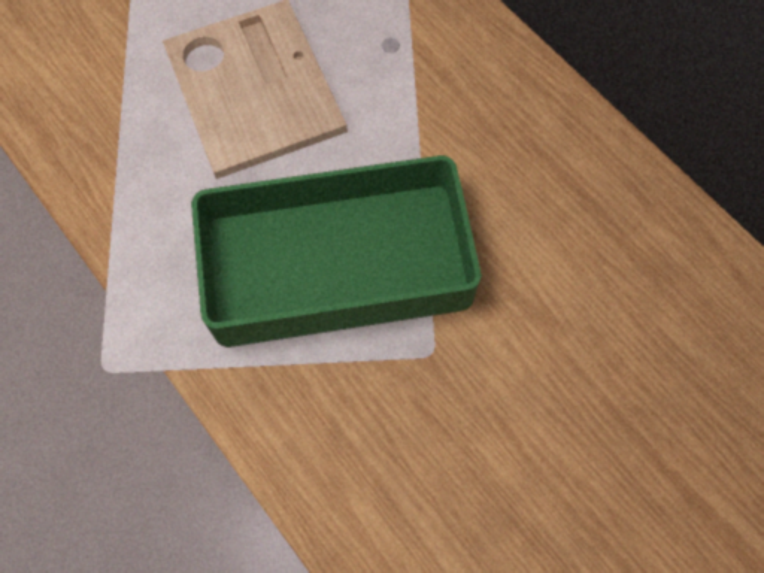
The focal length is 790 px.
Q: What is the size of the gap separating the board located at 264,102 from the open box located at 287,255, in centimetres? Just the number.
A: 4.4
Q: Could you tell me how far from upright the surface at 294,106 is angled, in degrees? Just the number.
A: 90
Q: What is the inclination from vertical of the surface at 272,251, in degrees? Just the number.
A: 90
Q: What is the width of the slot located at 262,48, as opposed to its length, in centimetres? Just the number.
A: 2.6
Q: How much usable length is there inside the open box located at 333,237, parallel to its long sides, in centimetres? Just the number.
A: 25.0
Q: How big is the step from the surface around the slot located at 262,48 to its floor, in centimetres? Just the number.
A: 1.3
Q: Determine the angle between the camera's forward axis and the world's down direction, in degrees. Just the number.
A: 21
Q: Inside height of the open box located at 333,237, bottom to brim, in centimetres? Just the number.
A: 5.5
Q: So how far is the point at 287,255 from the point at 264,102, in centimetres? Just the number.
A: 18.0
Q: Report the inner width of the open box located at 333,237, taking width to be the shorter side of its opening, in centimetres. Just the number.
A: 13.3
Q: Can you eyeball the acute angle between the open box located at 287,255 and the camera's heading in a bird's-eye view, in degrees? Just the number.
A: 81
